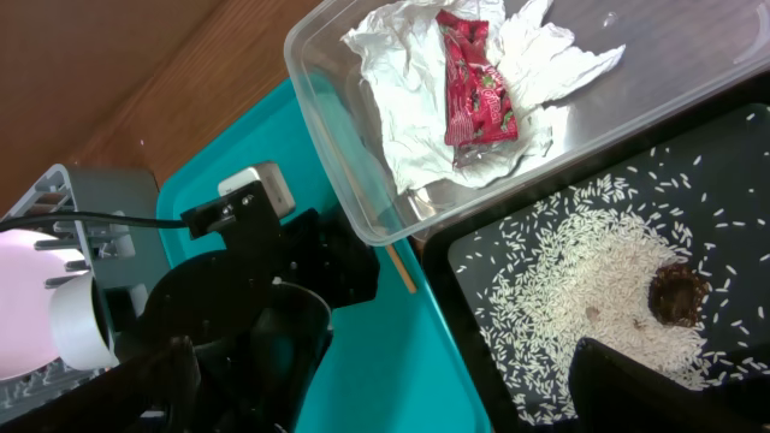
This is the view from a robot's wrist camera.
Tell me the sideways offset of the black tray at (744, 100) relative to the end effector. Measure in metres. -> 0.241 m right.
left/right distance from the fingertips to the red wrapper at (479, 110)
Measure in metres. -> 0.071 m right.
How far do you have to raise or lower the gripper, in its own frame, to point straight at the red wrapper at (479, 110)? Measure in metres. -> 0.022 m up.
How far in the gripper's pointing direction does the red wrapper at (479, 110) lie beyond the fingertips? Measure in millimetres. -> About 224 mm.
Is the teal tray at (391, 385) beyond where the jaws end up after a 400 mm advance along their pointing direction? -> No.
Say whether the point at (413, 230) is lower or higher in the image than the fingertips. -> Higher.
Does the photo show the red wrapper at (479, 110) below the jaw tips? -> No.
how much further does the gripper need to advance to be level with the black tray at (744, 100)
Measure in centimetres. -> About 19.7 cm.
